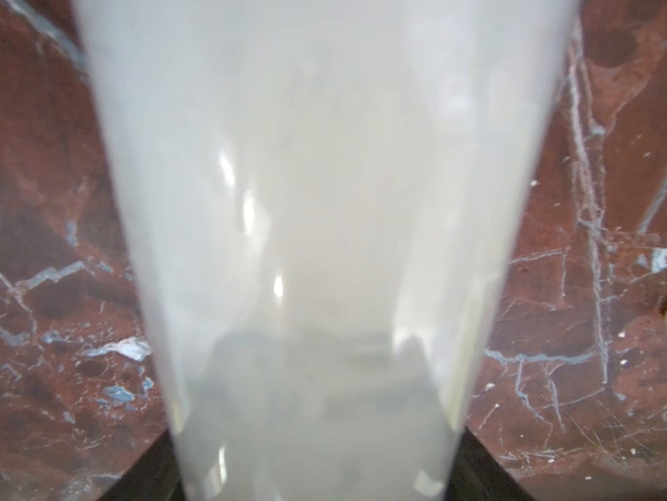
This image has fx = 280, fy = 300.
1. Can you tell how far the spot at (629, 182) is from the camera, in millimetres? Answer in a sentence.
The range from the camera to the spot at (629, 182) is 102 millimetres.
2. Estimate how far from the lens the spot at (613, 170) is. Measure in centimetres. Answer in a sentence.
Along the camera's viewing axis, the spot at (613, 170) is 10.0 centimetres out.
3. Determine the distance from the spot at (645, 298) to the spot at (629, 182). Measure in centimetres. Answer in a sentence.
Taking depth into account, the spot at (645, 298) and the spot at (629, 182) are 5.1 centimetres apart.
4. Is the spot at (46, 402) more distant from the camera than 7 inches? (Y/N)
N
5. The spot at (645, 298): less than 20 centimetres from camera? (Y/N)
Y
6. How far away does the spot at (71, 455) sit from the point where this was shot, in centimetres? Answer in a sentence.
Along the camera's viewing axis, the spot at (71, 455) is 11.8 centimetres out.
